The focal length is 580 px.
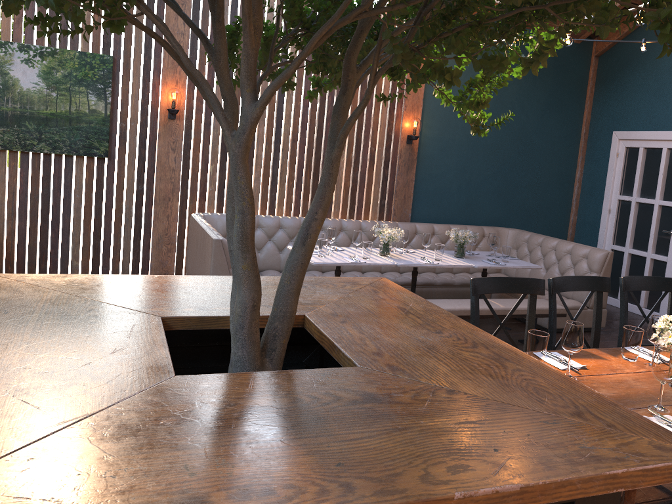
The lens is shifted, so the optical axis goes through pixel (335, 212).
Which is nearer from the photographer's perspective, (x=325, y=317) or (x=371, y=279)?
(x=325, y=317)

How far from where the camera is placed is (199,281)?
252cm

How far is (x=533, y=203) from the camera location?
7766 millimetres

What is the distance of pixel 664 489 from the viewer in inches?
121

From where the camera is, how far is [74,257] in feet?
19.0

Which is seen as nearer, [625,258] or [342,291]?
[342,291]

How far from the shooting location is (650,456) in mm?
1295

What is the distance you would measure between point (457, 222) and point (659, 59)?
3.05 metres

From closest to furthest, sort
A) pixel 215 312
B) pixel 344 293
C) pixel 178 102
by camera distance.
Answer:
1. pixel 215 312
2. pixel 344 293
3. pixel 178 102

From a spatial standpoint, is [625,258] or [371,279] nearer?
[371,279]

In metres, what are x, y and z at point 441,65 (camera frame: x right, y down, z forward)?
(0.28, -0.39, 1.54)

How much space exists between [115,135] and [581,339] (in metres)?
4.83

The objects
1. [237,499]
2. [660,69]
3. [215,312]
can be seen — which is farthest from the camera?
[660,69]

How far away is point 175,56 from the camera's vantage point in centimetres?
180

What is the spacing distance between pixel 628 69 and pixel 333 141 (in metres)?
6.80

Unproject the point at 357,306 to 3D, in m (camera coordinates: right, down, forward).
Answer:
(0.09, 0.38, 2.34)

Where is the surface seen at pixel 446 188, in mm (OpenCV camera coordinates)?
(1384, -311, 7265)

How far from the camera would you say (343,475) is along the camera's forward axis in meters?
1.10

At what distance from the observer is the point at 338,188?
22.0 ft

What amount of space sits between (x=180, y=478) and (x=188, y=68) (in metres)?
1.02

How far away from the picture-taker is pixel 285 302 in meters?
1.81

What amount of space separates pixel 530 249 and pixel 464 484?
619 centimetres

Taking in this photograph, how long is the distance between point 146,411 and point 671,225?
6.93 m
